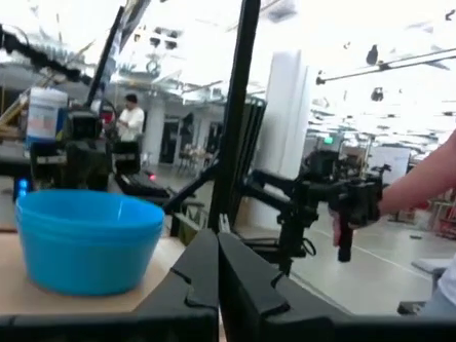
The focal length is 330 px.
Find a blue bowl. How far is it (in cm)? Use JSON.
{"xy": [99, 211], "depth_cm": 36.2}
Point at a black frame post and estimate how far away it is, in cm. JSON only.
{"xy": [250, 14], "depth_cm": 74.3}
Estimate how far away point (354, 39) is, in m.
3.968
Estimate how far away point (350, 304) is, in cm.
220.8
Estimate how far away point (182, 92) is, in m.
4.185
